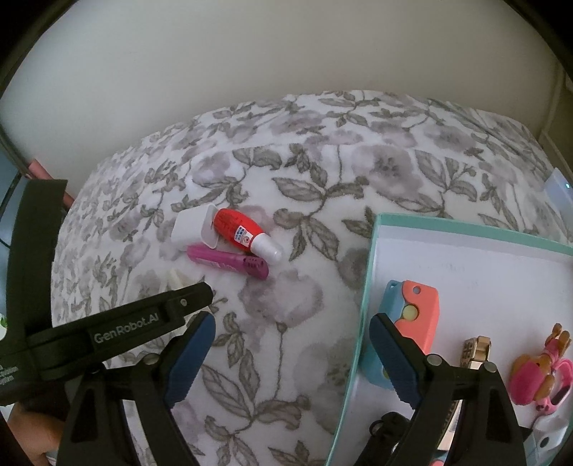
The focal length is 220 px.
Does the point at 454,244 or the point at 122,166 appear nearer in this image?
the point at 454,244

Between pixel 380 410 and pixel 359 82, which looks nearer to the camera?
pixel 380 410

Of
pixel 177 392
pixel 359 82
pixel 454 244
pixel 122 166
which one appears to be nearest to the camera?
pixel 177 392

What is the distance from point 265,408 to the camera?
0.440ft

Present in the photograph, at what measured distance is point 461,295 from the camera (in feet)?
0.42

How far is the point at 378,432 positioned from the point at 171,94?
63.9 centimetres

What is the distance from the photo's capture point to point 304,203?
202mm

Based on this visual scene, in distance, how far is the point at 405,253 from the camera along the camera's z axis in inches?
6.08

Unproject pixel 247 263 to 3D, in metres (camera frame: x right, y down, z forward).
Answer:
(-0.033, 0.008, 0.170)

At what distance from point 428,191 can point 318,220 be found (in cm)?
11.4

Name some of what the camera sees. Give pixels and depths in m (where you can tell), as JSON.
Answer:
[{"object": "teal tray", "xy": [362, 315], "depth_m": 0.122}, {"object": "coral-and-blue case", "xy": [415, 315], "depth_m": 0.118}, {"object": "pink toy", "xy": [541, 369]}]

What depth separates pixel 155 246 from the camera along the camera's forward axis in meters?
0.23

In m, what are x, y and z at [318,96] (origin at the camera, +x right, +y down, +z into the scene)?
(0.046, -0.254, 0.292)

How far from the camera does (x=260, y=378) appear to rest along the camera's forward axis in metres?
0.15

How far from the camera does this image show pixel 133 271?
22.7 centimetres

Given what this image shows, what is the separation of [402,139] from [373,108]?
0.08 meters

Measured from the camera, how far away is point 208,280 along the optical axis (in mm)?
194

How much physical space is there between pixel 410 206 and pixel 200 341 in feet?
0.63
